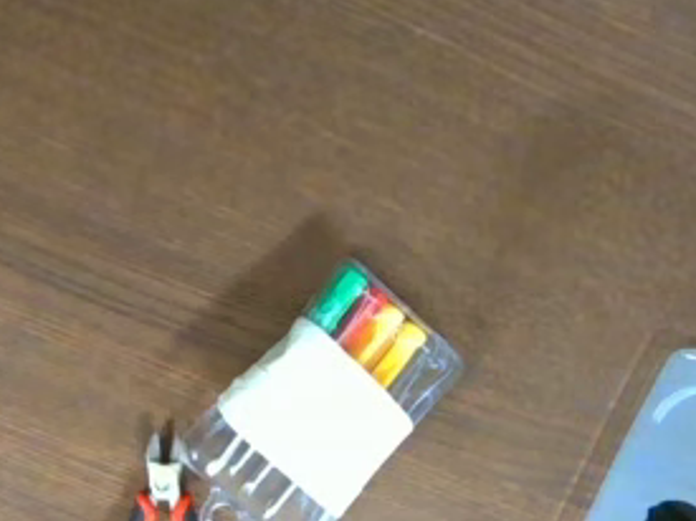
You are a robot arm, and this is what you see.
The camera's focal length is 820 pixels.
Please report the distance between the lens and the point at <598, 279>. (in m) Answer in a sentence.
The z-distance from the camera to the point at <598, 279> is 0.392 metres.
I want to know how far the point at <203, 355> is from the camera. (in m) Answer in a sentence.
The estimated depth of the point at <203, 355> from the camera is 0.361 metres.
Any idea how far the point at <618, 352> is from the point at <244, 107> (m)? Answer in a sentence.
As the crow flies, the point at <618, 352> to the point at <244, 107> is 0.205 metres.
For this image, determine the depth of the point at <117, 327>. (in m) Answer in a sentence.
The photo places the point at <117, 327> at a depth of 0.354 metres.
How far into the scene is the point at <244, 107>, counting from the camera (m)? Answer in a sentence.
In this image, the depth of the point at <244, 107> is roughly 0.367 metres.
